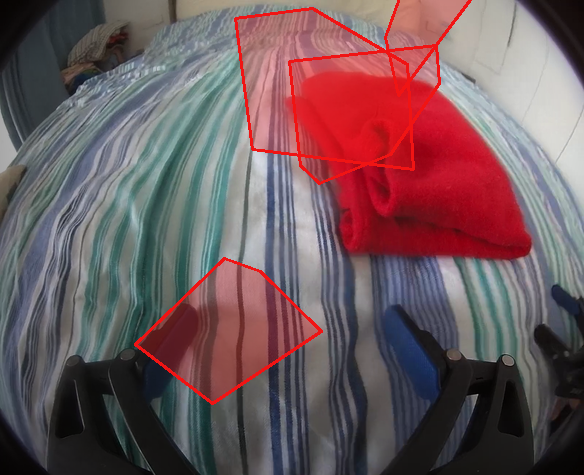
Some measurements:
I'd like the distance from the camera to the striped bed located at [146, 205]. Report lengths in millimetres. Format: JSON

{"answer_mm": 125}

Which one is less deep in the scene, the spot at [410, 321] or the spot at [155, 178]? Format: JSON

{"answer": "spot at [410, 321]"}

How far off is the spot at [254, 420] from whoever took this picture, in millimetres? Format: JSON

{"answer_mm": 70}

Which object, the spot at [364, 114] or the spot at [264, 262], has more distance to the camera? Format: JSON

{"answer": "spot at [364, 114]"}

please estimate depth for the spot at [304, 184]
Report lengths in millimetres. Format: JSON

{"answer_mm": 140}

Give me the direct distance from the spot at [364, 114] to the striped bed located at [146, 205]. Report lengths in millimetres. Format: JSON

{"answer_mm": 166}

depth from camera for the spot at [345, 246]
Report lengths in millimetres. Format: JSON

{"answer_mm": 116}

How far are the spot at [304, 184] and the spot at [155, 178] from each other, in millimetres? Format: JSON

{"answer_mm": 107}

